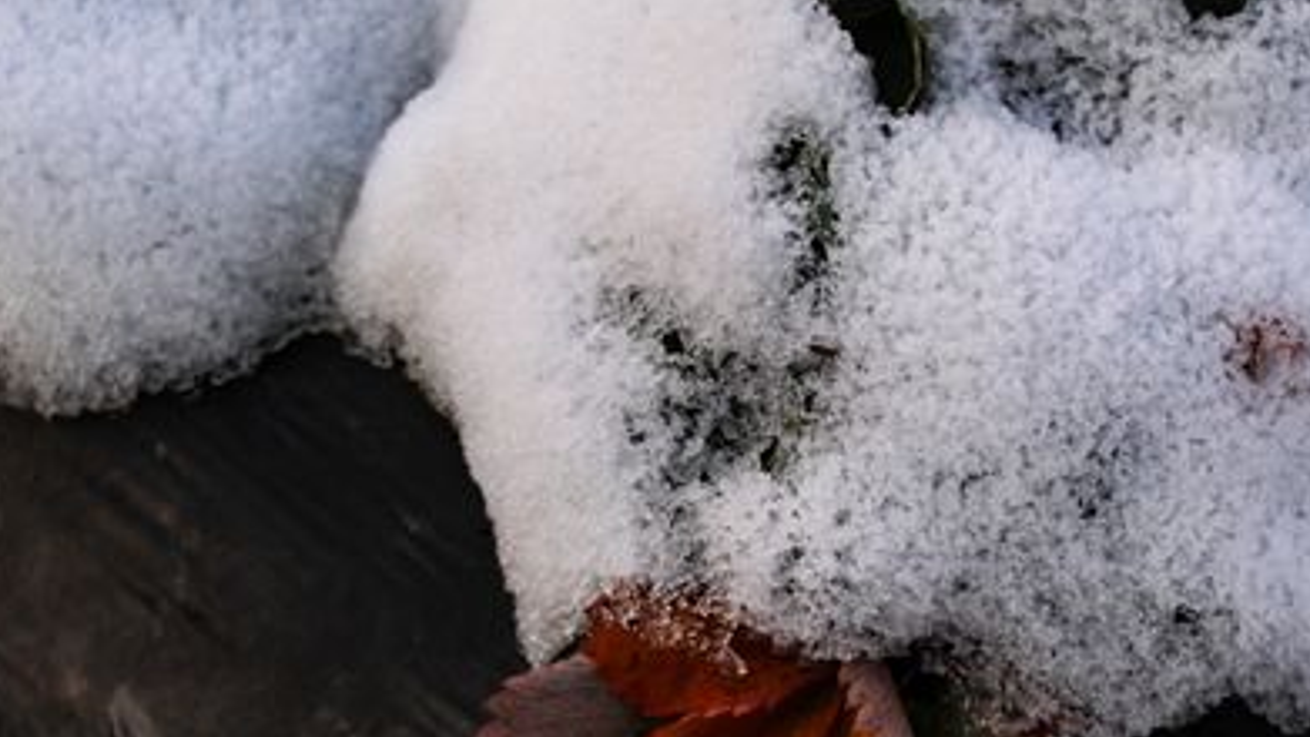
> Quick question, how long is the red leaf near (688, 654)?
4.2 cm
